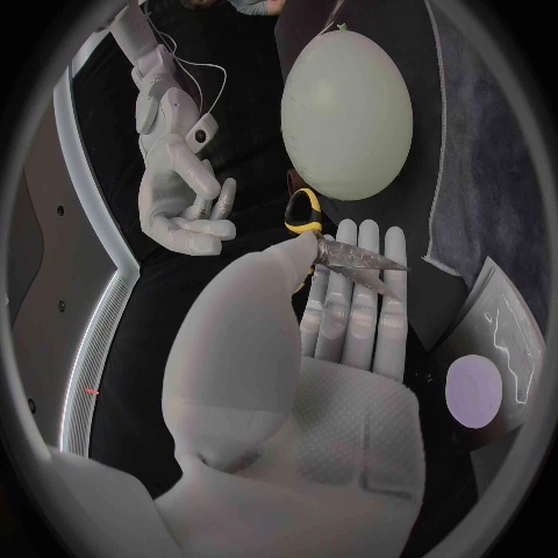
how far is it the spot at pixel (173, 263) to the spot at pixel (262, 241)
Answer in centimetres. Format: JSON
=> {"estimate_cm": 82.7}
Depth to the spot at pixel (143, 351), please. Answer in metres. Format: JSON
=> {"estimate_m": 0.703}
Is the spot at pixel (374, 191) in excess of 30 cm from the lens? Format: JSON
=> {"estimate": false}
